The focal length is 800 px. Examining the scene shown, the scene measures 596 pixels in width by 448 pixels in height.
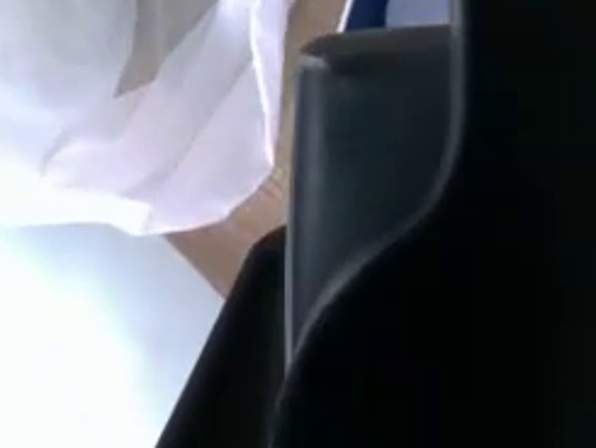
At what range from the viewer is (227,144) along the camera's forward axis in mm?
292

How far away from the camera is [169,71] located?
351mm

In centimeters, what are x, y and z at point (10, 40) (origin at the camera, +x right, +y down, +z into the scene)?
(-12.8, -8.2, 37.8)

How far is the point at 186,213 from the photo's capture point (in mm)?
295

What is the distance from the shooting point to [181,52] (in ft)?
1.15

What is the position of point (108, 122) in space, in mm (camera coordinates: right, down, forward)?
(-78, -41, 342)

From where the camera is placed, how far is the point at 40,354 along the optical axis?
1.72 metres

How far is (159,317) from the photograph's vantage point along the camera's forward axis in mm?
1475

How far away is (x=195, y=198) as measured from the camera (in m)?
0.29

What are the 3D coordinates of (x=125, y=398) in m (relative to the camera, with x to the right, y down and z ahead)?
(-0.329, 0.336, 1.537)

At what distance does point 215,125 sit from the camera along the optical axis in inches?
11.77

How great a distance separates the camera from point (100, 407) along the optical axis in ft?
5.21
